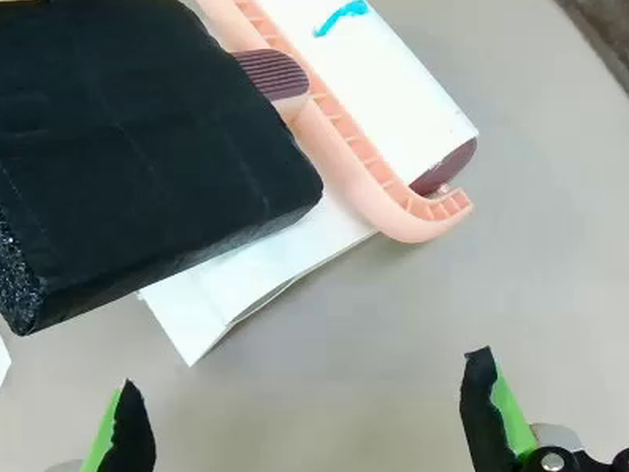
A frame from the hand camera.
**Question:** Judge whether point (618, 175) lies more than 13 cm away from the camera.
A. Yes B. No
**Answer:** A

**Question:** If you measured straight from point (533, 393) to point (480, 124) with a ruler, what would you get?
A. 7 cm B. 12 cm
**Answer:** B

**Question:** From where this photo was taken, how far away is point (533, 393)?
A. 23 cm B. 12 cm
**Answer:** A

**Question:** So how far away from us is point (398, 322) in this picture?
A. 67 cm B. 24 cm C. 40 cm
**Answer:** B

**Question:** Of point (27, 330) and point (480, 124), is the latter farther from the camera?
A. Yes B. No
**Answer:** A

**Question:** Camera distance of point (190, 396)?
A. 98 cm B. 49 cm C. 198 cm D. 24 cm
**Answer:** D

**Question:** What's the camera depth reading for point (438, 41)?
A. 25 cm B. 7 cm C. 3 cm D. 13 cm
**Answer:** A

